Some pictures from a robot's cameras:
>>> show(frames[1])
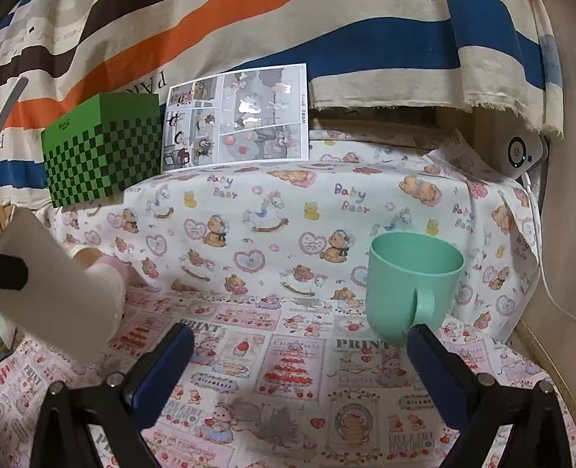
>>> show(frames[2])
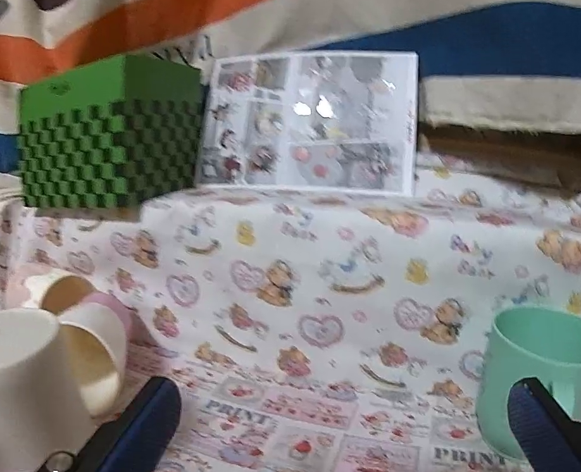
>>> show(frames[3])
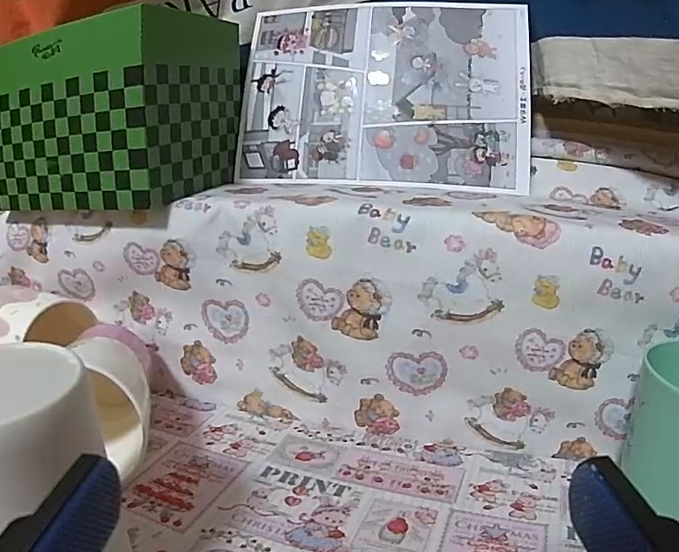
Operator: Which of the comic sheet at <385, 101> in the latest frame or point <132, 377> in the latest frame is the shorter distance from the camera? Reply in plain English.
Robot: That would be point <132, 377> in the latest frame.
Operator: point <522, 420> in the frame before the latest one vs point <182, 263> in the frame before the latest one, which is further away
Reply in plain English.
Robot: Point <182, 263> in the frame before the latest one is deeper.
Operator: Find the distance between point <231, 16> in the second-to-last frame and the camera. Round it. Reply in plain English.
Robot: 16 in from the camera.
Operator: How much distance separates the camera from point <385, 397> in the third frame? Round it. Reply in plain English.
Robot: Maybe 13 in.
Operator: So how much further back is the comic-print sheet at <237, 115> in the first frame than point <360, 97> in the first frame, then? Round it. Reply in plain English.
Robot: By about 3 in.
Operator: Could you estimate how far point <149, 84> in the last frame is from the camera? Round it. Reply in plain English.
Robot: Looks like 12 in.
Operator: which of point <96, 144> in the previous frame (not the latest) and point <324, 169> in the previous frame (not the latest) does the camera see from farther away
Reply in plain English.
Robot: Point <324, 169> in the previous frame (not the latest) is further away.
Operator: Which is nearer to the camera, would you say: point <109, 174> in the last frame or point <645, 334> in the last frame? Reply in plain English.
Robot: Point <645, 334> in the last frame is the nearer one.
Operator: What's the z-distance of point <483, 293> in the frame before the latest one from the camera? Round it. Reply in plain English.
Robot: That's 10 in.
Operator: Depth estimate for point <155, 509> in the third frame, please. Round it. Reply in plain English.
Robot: 10 in, roughly.
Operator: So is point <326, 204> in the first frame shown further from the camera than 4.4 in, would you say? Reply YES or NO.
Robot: YES
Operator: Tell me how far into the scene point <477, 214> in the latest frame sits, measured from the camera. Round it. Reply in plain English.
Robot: 11 in or so.
